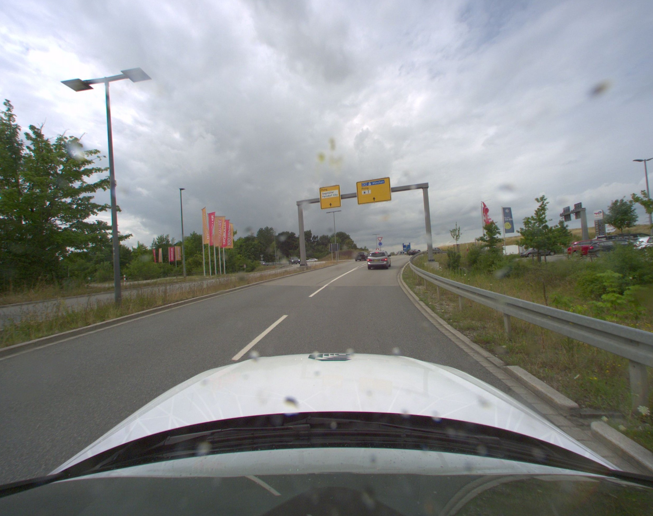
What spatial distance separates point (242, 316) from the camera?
6.68 metres

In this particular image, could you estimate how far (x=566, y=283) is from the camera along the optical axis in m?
15.3

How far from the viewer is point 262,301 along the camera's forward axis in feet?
29.1

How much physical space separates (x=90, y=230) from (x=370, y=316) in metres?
19.9

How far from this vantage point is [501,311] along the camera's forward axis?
4.41 meters

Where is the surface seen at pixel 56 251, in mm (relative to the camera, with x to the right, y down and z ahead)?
(-14830, -371, 13953)

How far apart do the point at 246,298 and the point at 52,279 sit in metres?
12.8

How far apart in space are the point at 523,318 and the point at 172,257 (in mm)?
83958

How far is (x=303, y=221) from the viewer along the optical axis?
81.4 feet

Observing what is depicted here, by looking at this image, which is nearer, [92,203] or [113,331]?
[113,331]

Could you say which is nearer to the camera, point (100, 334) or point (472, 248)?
point (100, 334)

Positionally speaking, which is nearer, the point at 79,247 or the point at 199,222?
the point at 79,247

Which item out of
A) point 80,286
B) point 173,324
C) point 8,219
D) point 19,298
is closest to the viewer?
point 173,324

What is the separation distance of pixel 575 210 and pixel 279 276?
63027mm

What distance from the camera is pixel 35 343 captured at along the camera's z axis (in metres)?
4.46

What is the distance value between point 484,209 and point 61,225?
42.0 meters

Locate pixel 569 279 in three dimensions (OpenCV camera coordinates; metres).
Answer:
(14.37, 1.28, 15.09)

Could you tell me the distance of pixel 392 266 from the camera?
24.6 m

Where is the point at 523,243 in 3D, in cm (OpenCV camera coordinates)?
(1457, -110, 1890)

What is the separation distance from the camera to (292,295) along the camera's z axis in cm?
1002

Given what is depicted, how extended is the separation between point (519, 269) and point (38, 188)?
32157 mm

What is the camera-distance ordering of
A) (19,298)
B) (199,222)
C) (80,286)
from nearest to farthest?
(19,298) < (80,286) < (199,222)

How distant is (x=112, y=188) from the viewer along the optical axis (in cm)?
744
